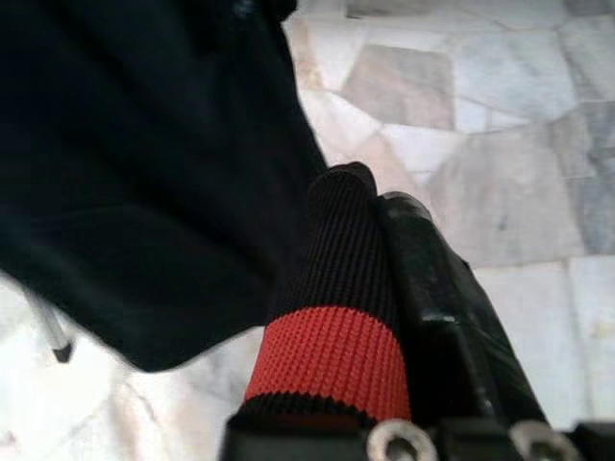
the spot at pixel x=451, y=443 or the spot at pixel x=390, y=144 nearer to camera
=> The spot at pixel x=451, y=443
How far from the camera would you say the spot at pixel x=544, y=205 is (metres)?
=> Approx. 0.800 meters
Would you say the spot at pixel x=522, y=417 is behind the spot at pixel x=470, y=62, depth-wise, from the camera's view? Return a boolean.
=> False
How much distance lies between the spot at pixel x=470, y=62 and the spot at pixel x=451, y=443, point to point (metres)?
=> Approx. 1.095 meters
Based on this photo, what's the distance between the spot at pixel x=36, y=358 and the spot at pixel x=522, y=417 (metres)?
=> Approx. 0.955 meters
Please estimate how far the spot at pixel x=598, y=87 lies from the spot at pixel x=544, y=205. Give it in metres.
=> Approx. 0.343 meters
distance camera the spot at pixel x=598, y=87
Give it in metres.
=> Approx. 0.890 meters
